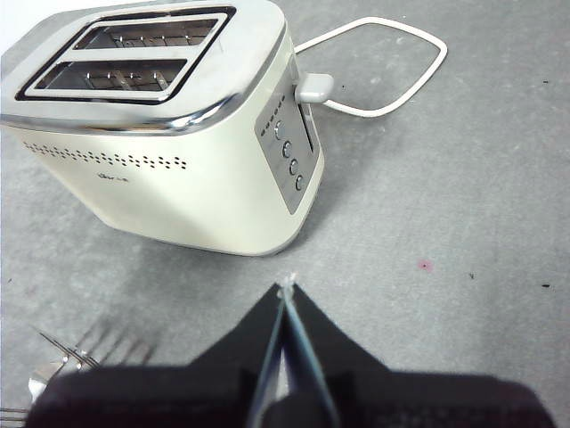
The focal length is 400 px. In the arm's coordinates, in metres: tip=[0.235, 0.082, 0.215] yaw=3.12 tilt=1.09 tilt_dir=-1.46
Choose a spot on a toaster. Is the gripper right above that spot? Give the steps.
Toaster: pixel (166, 111)
Spot straight below the gripper: below the image
Offset right in the image ~ -0.086 m
Offset up in the image ~ 0.148 m
Image right, in the arm's axes = (cos(yaw), sin(yaw)) = (cos(3.12), sin(3.12)) = (-1.000, 0.022)
Image up, in the arm's axes = (-sin(yaw), cos(yaw)) = (-0.022, -1.000)
Move = offset right * image right + offset up * image up = -0.086 * (-1.000, 0.022) + 0.148 * (-0.022, -1.000) = (0.083, -0.150) m
Goal = tip + move = (0.235, 0.082) + (0.083, -0.150) = (0.318, -0.068) m
Distance to move = sqrt(0.083**2 + (-0.150)**2) = 0.171 m
Lined up (within 0.02 m)? 0.171 >= 0.02, so no
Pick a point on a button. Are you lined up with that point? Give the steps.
Button: pixel (294, 167)
Spot straight below the gripper: below the image
Offset right in the image ~ -0.026 m
Offset up in the image ~ 0.183 m
Image right, in the arm's axes = (cos(yaw), sin(yaw)) = (cos(3.12), sin(3.12)) = (-1.000, 0.022)
Image up, in the arm's axes = (-sin(yaw), cos(yaw)) = (-0.022, -1.000)
Move = offset right * image right + offset up * image up = -0.026 * (-1.000, 0.022) + 0.183 * (-0.022, -1.000) = (0.022, -0.184) m
Goal = tip + move = (0.235, 0.082) + (0.022, -0.184) = (0.257, -0.102) m
Distance to move = sqrt(0.022**2 + (-0.184)**2) = 0.185 m
Lined up (within 0.02 m)? 0.185 >= 0.02, so no
